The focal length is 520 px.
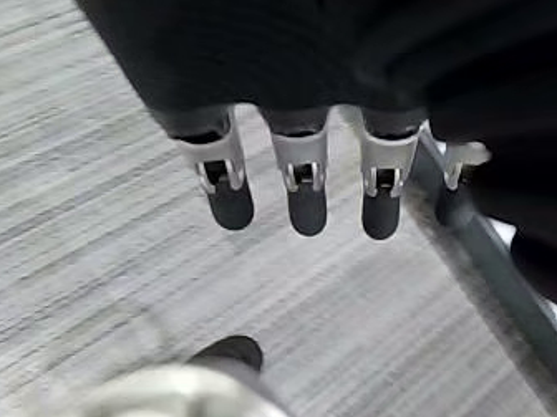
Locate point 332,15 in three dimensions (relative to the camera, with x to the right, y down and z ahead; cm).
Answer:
(0.8, -2.6, 7.4)

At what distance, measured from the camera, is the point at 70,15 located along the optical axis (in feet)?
2.154

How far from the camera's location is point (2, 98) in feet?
2.041

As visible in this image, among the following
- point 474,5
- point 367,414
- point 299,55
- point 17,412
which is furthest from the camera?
point 367,414

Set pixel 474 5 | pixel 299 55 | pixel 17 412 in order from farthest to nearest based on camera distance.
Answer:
pixel 17 412 → pixel 299 55 → pixel 474 5

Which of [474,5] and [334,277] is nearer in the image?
[474,5]

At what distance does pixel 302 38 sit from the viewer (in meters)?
0.083

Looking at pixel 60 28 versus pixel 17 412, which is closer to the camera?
pixel 17 412

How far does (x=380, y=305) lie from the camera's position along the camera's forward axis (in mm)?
637

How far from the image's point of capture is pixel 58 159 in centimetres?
61.6

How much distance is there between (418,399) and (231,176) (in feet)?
1.789

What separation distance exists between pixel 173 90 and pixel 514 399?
27.21 inches

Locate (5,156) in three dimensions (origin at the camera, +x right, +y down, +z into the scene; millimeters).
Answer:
(-273, -49, 607)

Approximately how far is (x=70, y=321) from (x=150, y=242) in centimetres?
11.3

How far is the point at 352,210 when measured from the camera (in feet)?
2.164

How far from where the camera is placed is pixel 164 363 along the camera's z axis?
1.908 feet

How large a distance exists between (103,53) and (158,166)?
0.138 metres

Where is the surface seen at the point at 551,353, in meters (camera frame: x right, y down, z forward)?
(0.385, 0.205, 0.666)

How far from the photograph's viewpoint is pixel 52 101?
2.064ft

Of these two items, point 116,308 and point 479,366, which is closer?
point 116,308

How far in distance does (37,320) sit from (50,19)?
328 millimetres

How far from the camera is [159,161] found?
2.076 feet

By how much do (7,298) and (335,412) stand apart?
36.6 cm
